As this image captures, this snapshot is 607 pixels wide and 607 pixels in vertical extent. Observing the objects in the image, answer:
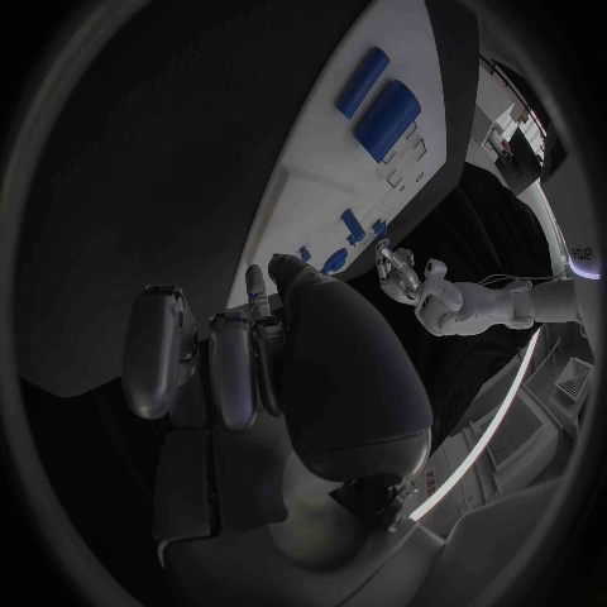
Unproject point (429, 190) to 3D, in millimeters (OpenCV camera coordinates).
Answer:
(356, -245, 348)

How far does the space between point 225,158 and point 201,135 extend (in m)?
0.021

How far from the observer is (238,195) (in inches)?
4.61

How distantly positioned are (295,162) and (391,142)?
0.081m

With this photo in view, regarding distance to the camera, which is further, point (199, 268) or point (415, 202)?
point (415, 202)

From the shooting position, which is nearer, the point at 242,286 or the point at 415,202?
the point at 242,286

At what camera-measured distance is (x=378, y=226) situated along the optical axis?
12.09 inches

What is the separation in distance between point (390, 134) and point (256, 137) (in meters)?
0.102

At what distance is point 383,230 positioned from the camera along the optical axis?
13.17 inches

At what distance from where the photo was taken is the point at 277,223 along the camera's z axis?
14.9 cm

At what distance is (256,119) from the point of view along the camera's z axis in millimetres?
79

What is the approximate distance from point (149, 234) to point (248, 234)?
9.0cm

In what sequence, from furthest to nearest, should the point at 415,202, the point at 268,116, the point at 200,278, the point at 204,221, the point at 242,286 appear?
1. the point at 415,202
2. the point at 242,286
3. the point at 200,278
4. the point at 204,221
5. the point at 268,116

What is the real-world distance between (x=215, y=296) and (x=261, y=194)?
0.428 feet

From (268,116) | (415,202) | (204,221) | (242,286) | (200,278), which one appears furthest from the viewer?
(415,202)

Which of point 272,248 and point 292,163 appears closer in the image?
point 292,163

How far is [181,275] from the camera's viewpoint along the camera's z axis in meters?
0.140

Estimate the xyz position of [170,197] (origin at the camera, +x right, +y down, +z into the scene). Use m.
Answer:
(-0.082, -0.053, 0.083)

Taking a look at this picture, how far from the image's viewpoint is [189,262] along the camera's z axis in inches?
5.33

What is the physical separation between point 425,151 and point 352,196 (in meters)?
0.120

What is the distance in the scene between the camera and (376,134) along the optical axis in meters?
0.102

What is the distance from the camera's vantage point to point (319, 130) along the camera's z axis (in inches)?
4.01

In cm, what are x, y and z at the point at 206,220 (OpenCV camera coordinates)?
(-7.2, -5.1, 11.7)
